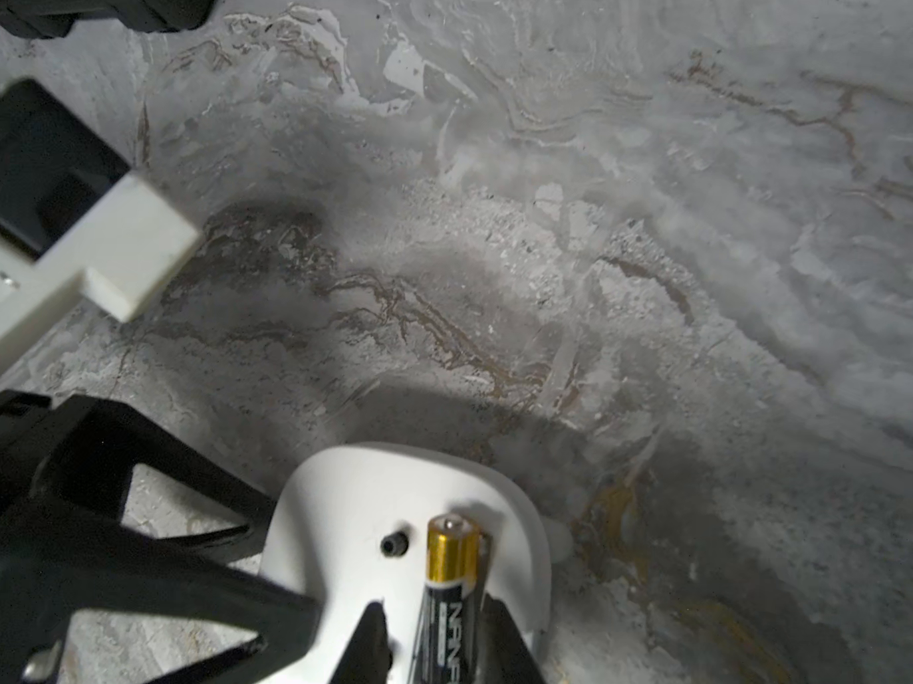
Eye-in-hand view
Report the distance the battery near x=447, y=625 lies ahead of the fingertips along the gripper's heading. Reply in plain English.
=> 0.7 cm ahead.
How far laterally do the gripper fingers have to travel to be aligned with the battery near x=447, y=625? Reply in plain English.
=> 0.2 cm to the right, more or less.
